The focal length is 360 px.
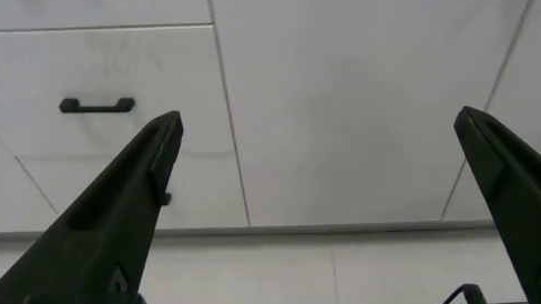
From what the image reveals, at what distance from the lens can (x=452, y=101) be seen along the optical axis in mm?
502

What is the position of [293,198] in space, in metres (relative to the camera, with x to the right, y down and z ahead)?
(0.042, 0.081, 0.648)

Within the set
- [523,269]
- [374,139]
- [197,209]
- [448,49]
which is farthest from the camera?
[197,209]

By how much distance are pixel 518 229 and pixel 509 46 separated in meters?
0.456

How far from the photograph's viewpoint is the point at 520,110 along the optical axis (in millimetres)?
502

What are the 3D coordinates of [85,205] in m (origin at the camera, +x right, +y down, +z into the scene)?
(-0.041, 0.012, 0.086)

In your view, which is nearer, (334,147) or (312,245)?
(334,147)

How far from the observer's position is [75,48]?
1.573 ft

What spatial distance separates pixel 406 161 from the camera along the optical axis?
0.583 m

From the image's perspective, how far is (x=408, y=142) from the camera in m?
0.556

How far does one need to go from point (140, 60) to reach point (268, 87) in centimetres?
17.0

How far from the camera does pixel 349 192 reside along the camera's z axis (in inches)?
24.99

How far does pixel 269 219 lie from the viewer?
69.2cm

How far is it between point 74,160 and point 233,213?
0.278 metres

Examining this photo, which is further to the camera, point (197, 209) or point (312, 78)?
point (197, 209)

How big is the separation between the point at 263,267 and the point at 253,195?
0.638 ft

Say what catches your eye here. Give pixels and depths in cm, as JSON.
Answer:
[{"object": "drawers", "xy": [88, 61], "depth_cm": 49.0}]

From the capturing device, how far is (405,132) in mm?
543
